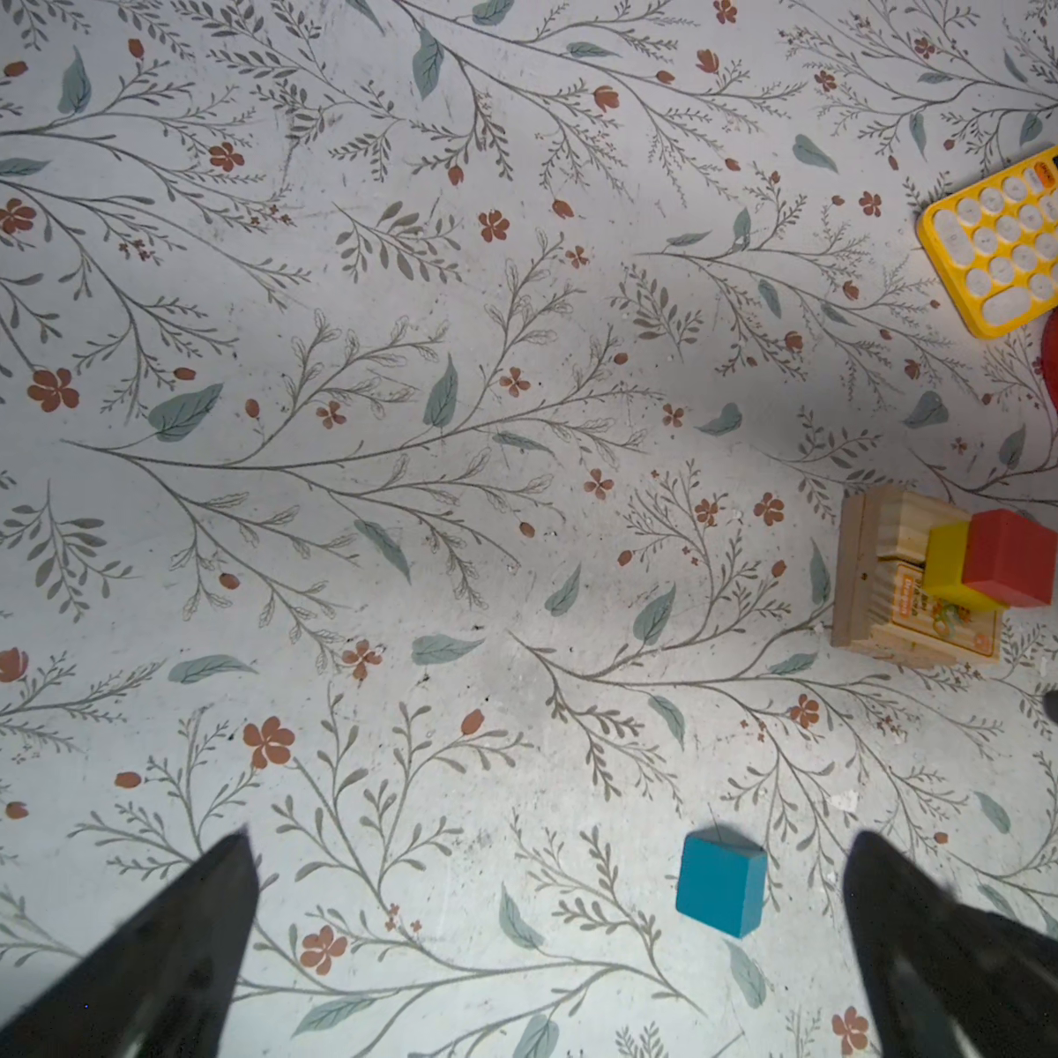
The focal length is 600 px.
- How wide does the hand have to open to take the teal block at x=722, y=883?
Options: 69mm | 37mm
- 37mm
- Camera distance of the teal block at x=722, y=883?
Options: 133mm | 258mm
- 258mm
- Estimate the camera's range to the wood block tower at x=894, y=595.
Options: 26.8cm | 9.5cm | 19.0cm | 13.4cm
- 26.8cm
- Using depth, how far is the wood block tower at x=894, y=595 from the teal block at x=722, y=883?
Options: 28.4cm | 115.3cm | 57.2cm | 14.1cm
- 14.1cm
